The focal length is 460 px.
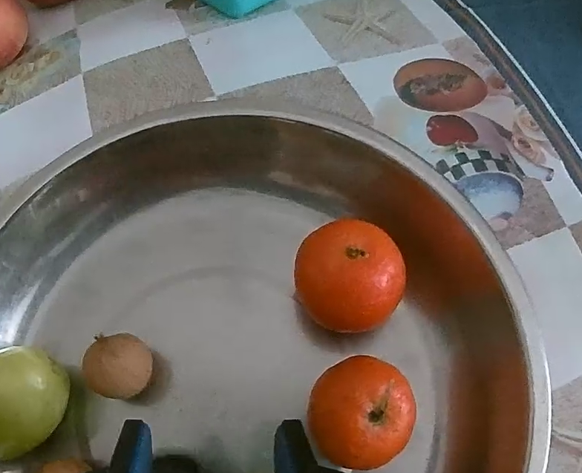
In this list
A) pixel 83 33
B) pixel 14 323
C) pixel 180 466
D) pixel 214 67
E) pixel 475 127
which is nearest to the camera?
pixel 180 466

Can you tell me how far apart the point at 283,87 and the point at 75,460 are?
0.642ft

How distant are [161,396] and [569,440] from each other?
168mm

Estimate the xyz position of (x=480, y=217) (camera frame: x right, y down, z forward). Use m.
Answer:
(0.069, -0.009, 0.155)

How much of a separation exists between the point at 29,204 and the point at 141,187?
49mm

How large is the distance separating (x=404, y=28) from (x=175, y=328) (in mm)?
212

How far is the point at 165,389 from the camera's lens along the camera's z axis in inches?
6.44

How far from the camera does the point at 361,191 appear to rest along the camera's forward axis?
7.10 inches

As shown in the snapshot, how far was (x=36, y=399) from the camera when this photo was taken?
0.14m

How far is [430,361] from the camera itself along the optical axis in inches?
6.46

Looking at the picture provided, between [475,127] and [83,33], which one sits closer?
[475,127]

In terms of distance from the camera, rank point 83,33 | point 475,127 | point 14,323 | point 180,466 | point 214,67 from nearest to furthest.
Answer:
1. point 180,466
2. point 14,323
3. point 475,127
4. point 214,67
5. point 83,33

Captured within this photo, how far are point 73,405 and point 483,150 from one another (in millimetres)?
218

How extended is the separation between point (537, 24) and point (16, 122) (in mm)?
341

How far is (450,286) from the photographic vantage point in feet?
0.53

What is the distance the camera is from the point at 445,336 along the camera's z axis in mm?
164

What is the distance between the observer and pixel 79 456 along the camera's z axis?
5.93 inches

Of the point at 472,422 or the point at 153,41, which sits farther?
the point at 153,41

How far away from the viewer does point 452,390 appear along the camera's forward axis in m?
0.15

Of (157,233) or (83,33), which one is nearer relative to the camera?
(157,233)

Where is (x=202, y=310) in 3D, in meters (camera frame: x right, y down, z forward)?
(-0.035, 0.029, 0.177)

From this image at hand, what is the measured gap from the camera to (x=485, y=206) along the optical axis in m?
0.19

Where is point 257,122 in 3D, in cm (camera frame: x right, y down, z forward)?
(-1.2, -4.6, 18.1)
